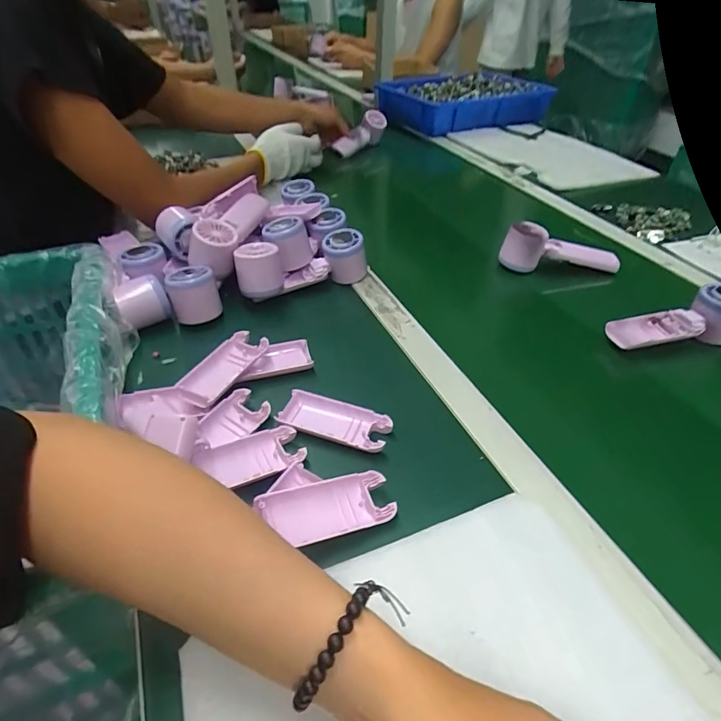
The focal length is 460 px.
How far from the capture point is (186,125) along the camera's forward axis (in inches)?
42.46

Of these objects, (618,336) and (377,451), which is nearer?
(377,451)

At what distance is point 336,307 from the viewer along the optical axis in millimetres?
570

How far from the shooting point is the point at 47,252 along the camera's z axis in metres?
0.569

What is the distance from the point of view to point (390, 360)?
0.534m

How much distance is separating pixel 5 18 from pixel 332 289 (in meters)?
0.434

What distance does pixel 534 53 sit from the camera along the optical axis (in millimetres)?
2273

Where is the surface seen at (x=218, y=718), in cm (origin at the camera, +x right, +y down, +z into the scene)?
(-8.3, 20.8, 26.8)

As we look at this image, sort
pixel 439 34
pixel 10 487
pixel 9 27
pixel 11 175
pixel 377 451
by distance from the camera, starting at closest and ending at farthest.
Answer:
pixel 10 487, pixel 377 451, pixel 9 27, pixel 11 175, pixel 439 34

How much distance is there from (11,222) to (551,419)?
100.6 centimetres

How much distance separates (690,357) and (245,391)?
535mm

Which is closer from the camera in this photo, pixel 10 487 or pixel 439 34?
pixel 10 487

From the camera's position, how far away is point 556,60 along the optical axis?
231.8 centimetres

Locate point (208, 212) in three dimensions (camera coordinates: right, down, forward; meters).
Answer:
(-0.209, -0.204, 0.633)

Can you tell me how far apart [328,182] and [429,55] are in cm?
83.8

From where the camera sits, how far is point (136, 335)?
0.524 meters

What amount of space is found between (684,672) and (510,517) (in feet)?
0.437

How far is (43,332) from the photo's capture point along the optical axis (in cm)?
63.1

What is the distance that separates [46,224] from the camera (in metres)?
0.796

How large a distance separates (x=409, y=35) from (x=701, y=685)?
2.090 m

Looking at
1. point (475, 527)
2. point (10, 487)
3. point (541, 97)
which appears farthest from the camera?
point (541, 97)

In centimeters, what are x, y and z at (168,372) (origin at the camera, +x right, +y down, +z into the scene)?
(-21.3, 1.4, 51.1)
